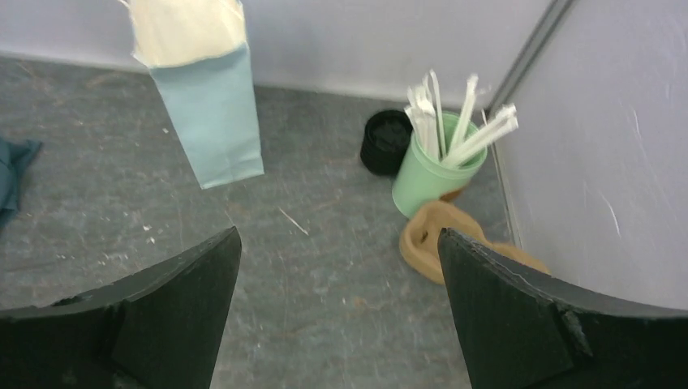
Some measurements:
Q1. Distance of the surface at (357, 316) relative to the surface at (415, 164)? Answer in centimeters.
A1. 23.8cm

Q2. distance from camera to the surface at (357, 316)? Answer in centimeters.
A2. 51.1cm

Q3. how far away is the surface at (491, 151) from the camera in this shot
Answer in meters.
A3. 0.702m

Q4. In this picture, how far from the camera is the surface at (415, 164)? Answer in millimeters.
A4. 512mm

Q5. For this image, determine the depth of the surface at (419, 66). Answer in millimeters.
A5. 712mm

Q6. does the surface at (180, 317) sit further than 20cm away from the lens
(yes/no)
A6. No

